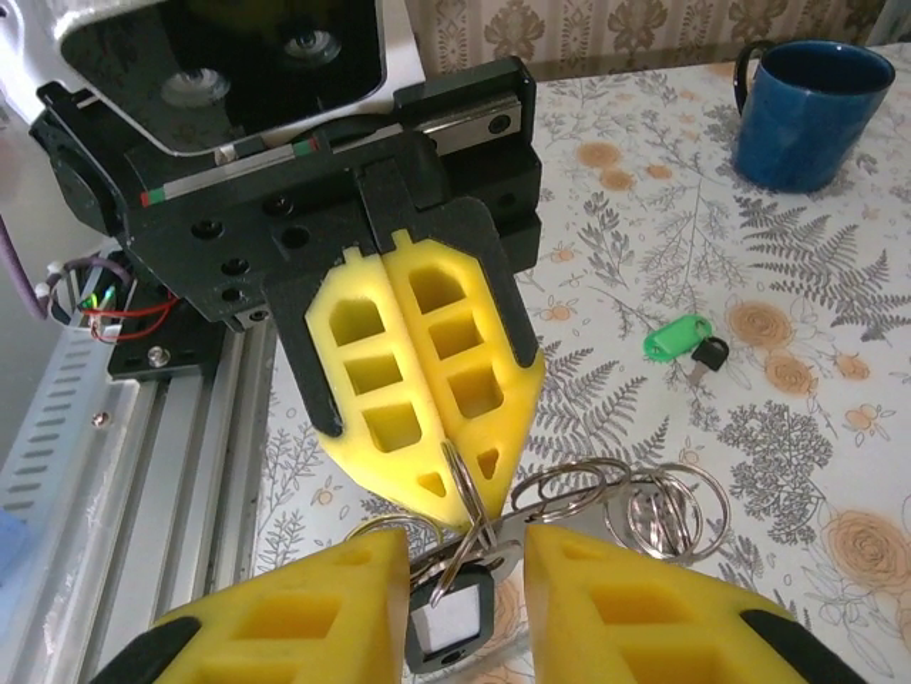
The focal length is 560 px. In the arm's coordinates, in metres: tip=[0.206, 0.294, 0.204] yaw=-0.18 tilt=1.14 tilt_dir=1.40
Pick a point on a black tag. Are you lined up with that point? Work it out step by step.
Black tag: at (456, 627)
Spot straight below the gripper: (469, 596)
Gap right in the picture ≈ -0.003 m
Gap up in the picture ≈ -0.004 m
Picture right, in the arm's axes = (cos(yaw), sin(yaw)) = (cos(-0.18), sin(-0.18)) = (0.984, -0.179)
Picture up, in the arm's axes = (-sin(yaw), cos(yaw)) = (0.179, 0.984)
Move = gap right × picture right + gap up × picture up = -0.003 × (0.984, -0.179) + (-0.004) × (0.179, 0.984) = (-0.004, -0.003) m
New position = tip + move = (0.206, 0.294) + (-0.004, -0.003) = (0.202, 0.291) m
Distance to move = √((-0.004)² + (-0.003)²) = 0.005 m
Lined up (within 0.02 m)? 0.005 < 0.02, so yes
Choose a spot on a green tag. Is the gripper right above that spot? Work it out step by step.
Green tag: at (676, 339)
Spot straight below the gripper: (469, 596)
Gap right in the picture ≈ 0.133 m
Gap up in the picture ≈ 0.194 m
Picture right, in the arm's axes = (cos(yaw), sin(yaw)) = (cos(-0.18), sin(-0.18)) = (0.984, -0.179)
Picture up, in the arm's axes = (-sin(yaw), cos(yaw)) = (0.179, 0.984)
Move = gap right × picture right + gap up × picture up = 0.133 × (0.984, -0.179) + 0.194 × (0.179, 0.984) = (0.166, 0.167) m
New position = tip + move = (0.206, 0.294) + (0.166, 0.167) = (0.372, 0.461) m
Distance to move = √(0.166² + 0.167²) = 0.235 m
Lined up (within 0.02 m)? 0.235 ≥ 0.02, so no
